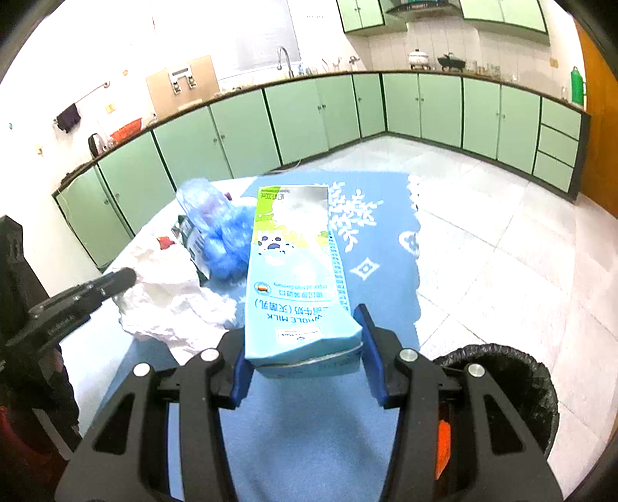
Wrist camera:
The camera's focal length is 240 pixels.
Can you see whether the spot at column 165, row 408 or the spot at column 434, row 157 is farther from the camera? the spot at column 434, row 157
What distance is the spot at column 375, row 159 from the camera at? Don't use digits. one hundred eighty centimetres
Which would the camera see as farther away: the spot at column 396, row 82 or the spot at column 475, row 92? the spot at column 396, row 82
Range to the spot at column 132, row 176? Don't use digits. one hundred nineteen centimetres
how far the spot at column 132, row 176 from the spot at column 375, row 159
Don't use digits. one hundred eighty-five centimetres
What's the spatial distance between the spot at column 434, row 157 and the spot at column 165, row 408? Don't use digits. two hundred sixteen centimetres
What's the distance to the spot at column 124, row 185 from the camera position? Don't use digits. one hundred seventeen centimetres
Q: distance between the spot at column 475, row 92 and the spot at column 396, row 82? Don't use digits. eighty-six centimetres
